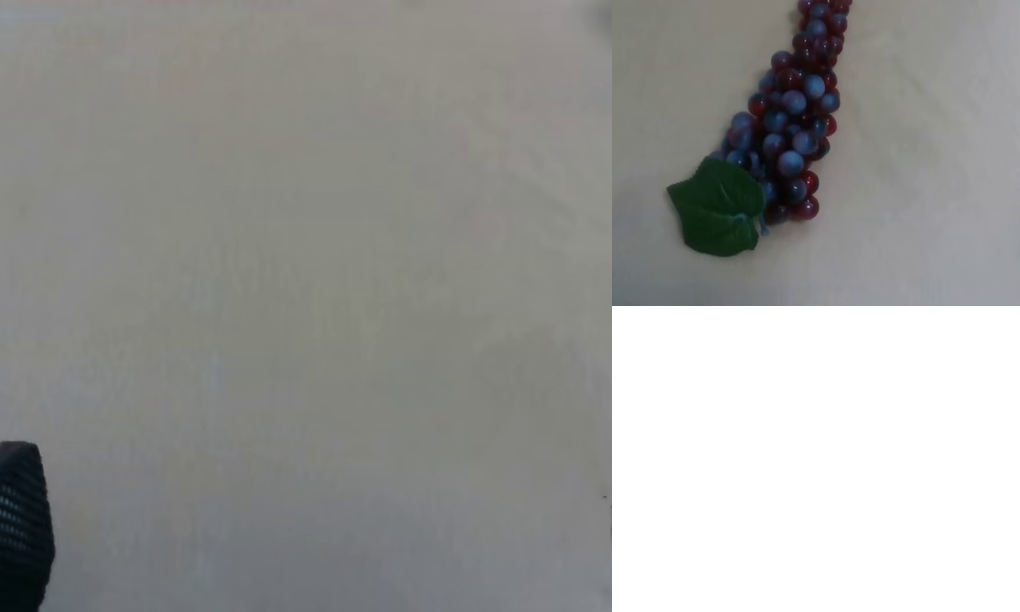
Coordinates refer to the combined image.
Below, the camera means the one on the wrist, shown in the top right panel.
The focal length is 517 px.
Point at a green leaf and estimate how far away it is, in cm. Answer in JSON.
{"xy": [717, 207], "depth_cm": 36.0}
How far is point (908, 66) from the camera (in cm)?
46.0
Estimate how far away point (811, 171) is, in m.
0.37
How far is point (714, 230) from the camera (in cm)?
36.0
